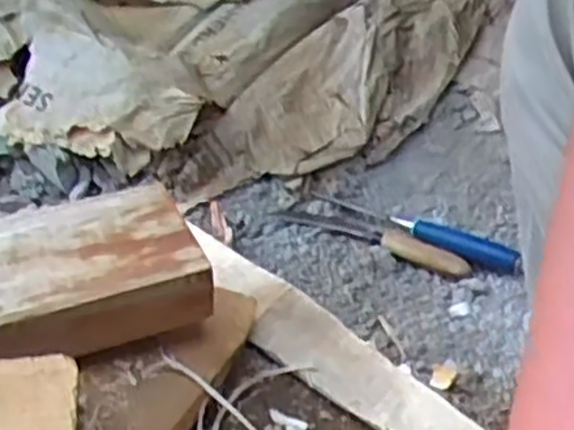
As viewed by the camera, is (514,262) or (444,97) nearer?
(514,262)

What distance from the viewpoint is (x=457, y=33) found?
3.041 ft

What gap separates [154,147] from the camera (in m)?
0.891

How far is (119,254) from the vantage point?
62.6 cm

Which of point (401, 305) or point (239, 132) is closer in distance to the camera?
point (401, 305)

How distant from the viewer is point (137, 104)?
887mm

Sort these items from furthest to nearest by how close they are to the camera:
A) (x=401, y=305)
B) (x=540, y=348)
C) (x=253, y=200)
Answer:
(x=253, y=200) > (x=401, y=305) > (x=540, y=348)

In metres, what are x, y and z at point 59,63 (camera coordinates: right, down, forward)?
(-0.261, -0.174, 0.966)

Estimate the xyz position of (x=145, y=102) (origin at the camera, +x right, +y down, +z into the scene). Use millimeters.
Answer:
(-148, -118, 884)

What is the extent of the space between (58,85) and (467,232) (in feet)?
1.581

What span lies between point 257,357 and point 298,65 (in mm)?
371

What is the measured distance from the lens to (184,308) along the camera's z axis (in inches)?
24.93

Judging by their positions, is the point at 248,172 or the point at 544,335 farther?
the point at 248,172

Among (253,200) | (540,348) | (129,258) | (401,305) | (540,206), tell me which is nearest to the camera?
(540,348)

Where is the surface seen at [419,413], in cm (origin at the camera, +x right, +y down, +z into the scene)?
(10.4, 15.6, 65.9)

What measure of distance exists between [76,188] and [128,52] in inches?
6.47

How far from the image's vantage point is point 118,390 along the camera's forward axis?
61.6cm

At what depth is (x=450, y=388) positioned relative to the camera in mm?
708

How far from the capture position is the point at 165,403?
24.27 inches

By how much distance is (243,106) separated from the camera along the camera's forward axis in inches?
36.49

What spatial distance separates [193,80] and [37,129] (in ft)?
0.611

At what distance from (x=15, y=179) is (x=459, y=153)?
0.512m

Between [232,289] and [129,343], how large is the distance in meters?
0.141
